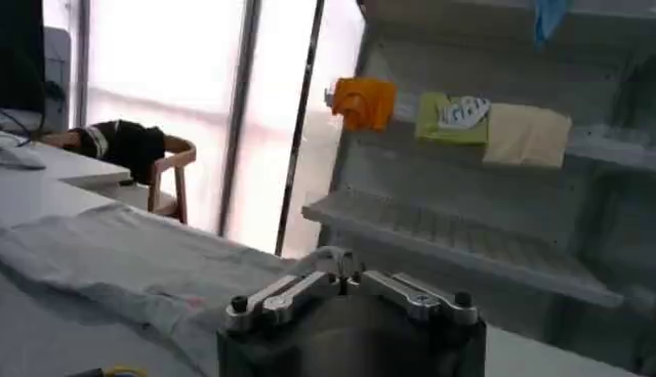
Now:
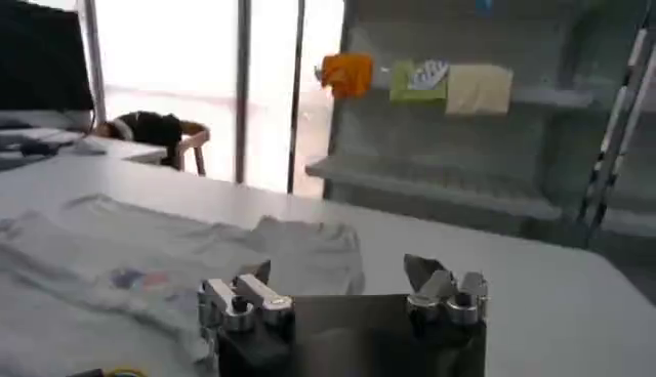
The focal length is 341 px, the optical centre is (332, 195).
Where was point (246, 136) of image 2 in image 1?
[237, 160]
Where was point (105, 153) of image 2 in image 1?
[40, 169]
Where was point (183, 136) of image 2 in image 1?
[167, 153]
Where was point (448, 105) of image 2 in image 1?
[487, 151]
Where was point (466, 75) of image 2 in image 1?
[513, 117]
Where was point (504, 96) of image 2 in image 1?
[559, 148]
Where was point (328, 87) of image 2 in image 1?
[339, 116]
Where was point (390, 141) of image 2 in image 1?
[402, 184]
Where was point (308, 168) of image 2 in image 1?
[305, 208]
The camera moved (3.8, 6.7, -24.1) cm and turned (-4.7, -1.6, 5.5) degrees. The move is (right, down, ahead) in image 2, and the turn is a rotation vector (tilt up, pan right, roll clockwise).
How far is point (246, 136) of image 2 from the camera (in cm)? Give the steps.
Same point in image 1: (237, 160)
Lens distortion: small
Without the rotation = (237, 160) rotated by (4.7, 1.6, -5.5) degrees = (242, 141)
Shift in y = 141 - 136 = 5 px, too small to triangulate
Depth: about 211.4 cm
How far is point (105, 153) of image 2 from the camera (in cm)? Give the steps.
Same point in image 1: (40, 169)
Lens distortion: small
Without the rotation = (40, 169) rotated by (4.7, 1.6, -5.5) degrees = (52, 169)
Shift in x = 52 - 105 = -53 px
Pixels from centre = 52 - 332 = -280 px
Depth = (focal length * move right - pixels from centre * move ahead) / shift = (341 * 3.8 - (-280) * (-24.1)) / (-53) = (1295.8 - 6748) / (-53) = -5452.2 / (-53) = 102.9 cm
